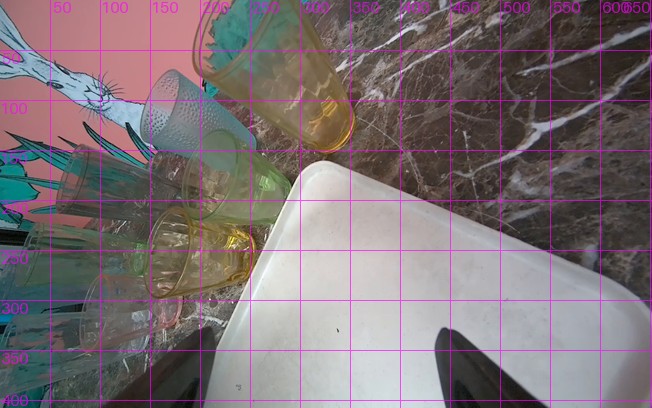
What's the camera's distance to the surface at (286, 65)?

roughly 14.9 centimeters

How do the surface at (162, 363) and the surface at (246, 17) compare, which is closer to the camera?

the surface at (162, 363)

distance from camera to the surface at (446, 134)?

roughly 19.9 centimeters

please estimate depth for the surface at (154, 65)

roughly 37.4 centimeters

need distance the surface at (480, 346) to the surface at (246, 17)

roughly 28.0 centimeters

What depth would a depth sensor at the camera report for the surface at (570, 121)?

roughly 15.8 centimeters

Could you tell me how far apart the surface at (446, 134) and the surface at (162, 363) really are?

roughly 23.0 centimeters

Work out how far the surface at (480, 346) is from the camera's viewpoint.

roughly 15.8 centimeters

